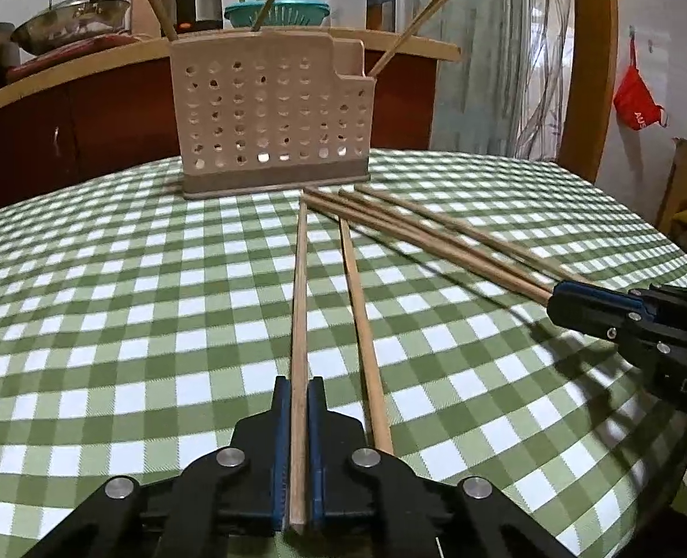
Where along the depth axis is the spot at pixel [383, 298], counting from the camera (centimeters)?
19.2 centimeters
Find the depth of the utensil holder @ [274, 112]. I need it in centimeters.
27.4 centimeters
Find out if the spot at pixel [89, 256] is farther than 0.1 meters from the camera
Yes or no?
Yes
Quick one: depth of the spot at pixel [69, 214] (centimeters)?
27.5 centimeters
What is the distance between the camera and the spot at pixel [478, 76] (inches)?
56.8 inches
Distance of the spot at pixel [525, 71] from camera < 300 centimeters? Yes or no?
Yes
